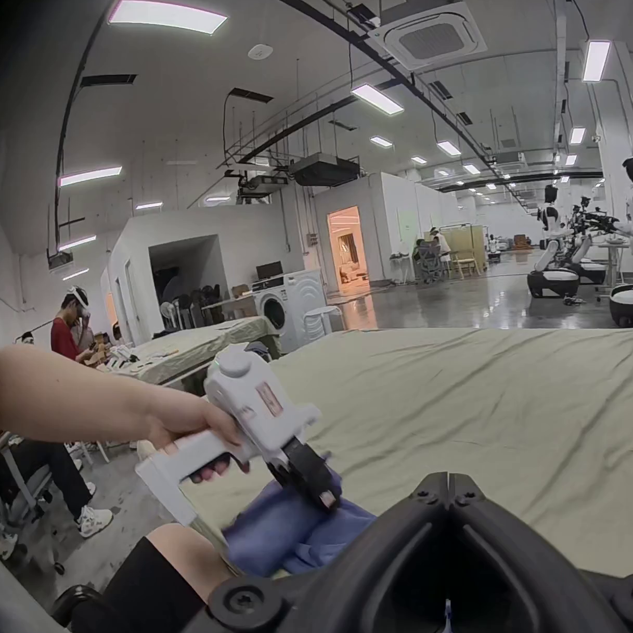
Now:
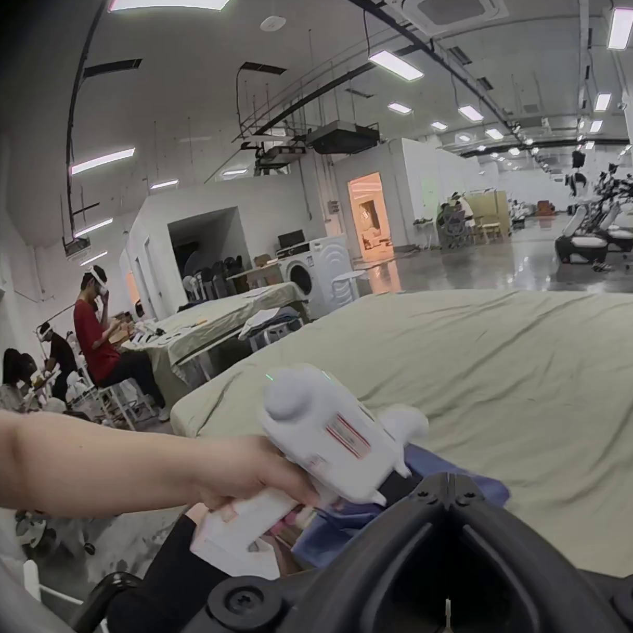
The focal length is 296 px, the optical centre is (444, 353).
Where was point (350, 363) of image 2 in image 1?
[307, 402]
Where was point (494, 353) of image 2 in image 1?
[444, 394]
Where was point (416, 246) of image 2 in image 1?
[392, 281]
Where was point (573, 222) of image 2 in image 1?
[546, 256]
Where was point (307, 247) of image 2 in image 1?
[281, 280]
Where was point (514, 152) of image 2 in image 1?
[491, 187]
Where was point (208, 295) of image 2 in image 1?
[185, 323]
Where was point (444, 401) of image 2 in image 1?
[388, 443]
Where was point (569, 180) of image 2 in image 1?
[541, 215]
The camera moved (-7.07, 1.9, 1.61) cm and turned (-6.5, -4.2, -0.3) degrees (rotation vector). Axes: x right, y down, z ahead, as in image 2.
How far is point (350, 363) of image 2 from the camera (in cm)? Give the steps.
Match in image 1: (307, 402)
Lens distortion: too large to triangulate
Estimated depth: about 80.9 cm
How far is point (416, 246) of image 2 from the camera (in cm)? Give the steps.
Match in image 1: (392, 281)
Lens distortion: small
With the camera's turn undone = (392, 281) rotated by (6.5, 4.2, 0.3) degrees = (413, 245)
Shift in x = 413 - 416 = -3 px, too small to triangulate
Estimated depth: about 746.0 cm
